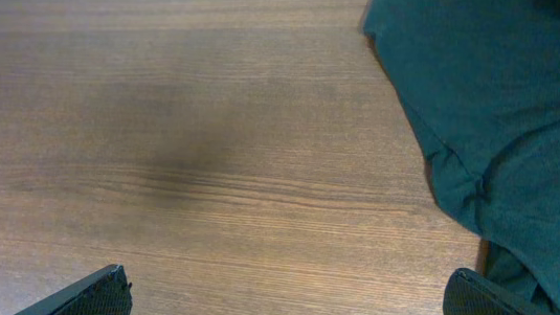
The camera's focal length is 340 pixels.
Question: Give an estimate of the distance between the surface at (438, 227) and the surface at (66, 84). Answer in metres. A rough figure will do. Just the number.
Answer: 0.55

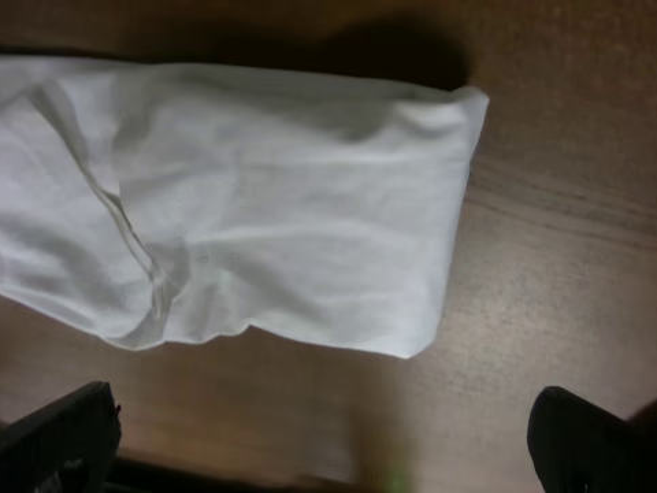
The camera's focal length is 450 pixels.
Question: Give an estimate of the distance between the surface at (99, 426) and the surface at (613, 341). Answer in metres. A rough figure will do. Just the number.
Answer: 0.31

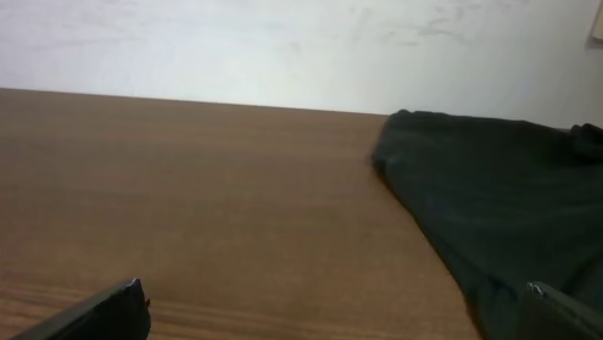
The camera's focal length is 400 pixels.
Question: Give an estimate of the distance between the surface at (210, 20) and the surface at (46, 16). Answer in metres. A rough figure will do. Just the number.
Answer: 0.24

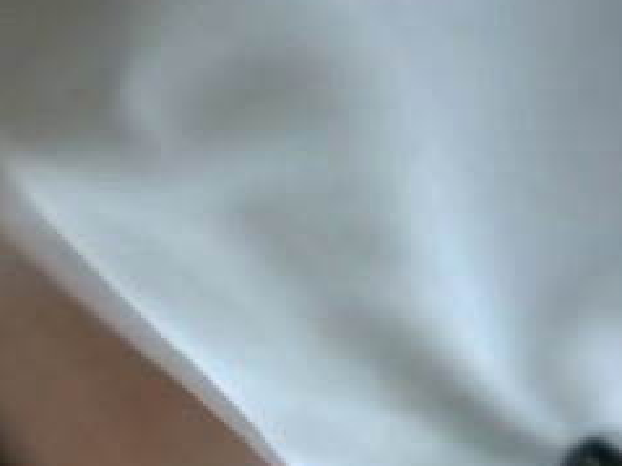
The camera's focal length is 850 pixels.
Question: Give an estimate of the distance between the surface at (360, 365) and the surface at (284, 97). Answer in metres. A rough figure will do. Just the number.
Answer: 0.05

